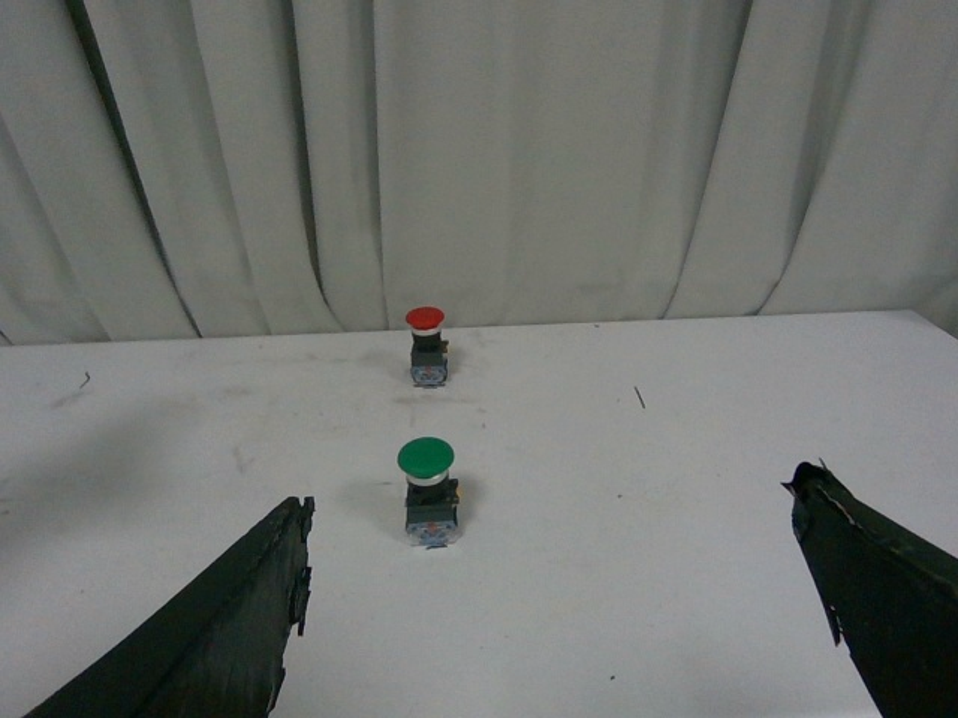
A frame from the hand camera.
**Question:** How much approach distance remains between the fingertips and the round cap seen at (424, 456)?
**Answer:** The round cap seen at (424, 456): 9.5 inches.

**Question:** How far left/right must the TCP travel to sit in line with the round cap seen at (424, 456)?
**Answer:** My estimate is 1.8 inches left.

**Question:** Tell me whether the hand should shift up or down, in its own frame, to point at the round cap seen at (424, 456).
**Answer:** Move the gripper down.

